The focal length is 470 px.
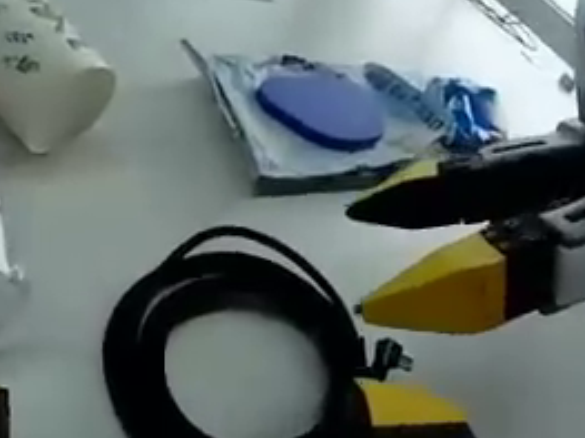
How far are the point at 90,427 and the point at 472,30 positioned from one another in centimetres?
100.0

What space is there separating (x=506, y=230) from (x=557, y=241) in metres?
0.021

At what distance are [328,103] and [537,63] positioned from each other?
3.401 ft

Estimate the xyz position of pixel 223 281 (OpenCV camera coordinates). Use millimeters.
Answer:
(-28, 26, 195)

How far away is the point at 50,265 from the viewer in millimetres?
168

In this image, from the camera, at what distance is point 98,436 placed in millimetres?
137

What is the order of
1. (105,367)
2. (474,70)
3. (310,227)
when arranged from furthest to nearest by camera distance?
1. (474,70)
2. (310,227)
3. (105,367)

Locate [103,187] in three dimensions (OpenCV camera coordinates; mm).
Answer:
(-87, -14, 205)

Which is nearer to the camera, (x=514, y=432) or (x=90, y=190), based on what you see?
(x=90, y=190)

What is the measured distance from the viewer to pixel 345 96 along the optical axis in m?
0.350

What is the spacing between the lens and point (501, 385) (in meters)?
0.248

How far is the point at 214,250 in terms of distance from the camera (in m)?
0.215

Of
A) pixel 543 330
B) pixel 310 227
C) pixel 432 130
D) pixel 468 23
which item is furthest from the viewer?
pixel 468 23

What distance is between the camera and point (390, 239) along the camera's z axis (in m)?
0.282

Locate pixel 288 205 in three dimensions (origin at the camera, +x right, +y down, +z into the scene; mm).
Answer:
(-2, -7, 257)

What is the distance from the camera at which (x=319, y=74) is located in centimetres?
36.4

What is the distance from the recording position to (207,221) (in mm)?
223

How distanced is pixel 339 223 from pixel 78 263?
147 mm

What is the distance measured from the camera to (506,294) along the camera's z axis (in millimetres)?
141

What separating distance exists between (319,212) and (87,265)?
13.4cm

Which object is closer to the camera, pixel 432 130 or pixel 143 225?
pixel 143 225

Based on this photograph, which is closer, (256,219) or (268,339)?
(268,339)

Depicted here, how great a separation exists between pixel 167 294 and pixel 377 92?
27.8 cm
